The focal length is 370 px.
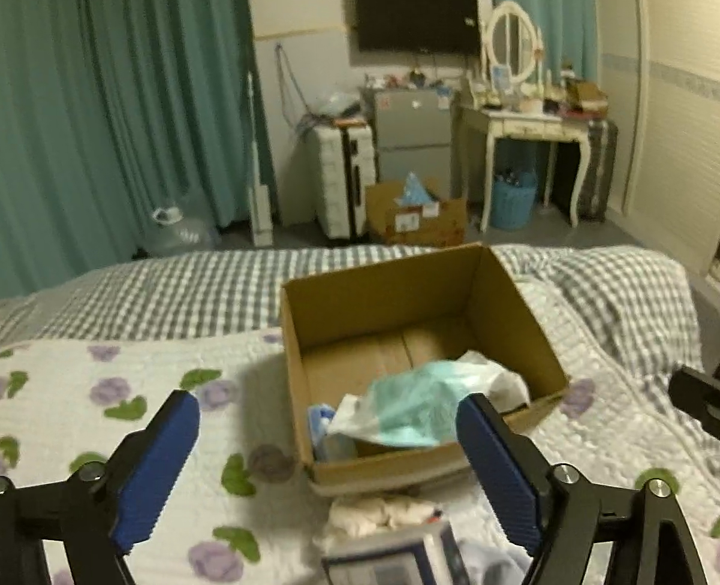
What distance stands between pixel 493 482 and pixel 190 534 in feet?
0.93

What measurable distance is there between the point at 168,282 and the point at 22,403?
0.942 feet

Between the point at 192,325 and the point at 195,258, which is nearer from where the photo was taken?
the point at 192,325

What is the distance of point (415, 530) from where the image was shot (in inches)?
7.24

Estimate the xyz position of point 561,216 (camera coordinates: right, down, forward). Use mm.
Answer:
(1351, -501, 2171)

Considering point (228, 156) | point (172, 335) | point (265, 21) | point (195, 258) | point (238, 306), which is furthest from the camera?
point (228, 156)

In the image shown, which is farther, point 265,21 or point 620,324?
point 265,21

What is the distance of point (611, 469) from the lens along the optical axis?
250mm

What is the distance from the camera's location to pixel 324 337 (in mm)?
409

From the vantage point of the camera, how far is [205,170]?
6.400 ft

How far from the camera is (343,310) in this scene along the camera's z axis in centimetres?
38.7

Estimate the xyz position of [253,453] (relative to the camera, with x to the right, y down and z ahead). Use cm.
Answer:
(-10.0, 15.6, 32.3)

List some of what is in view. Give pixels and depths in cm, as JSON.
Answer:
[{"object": "floral quilt", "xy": [89, 404], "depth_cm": 29.3}, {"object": "grey checked cover", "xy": [184, 291], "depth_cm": 48.6}, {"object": "open cardboard box", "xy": [508, 291], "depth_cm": 34.3}]

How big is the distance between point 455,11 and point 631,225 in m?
1.71

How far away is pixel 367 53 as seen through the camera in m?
1.72

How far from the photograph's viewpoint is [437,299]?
0.41 metres

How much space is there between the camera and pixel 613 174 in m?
2.00

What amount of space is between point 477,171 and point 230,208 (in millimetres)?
1494
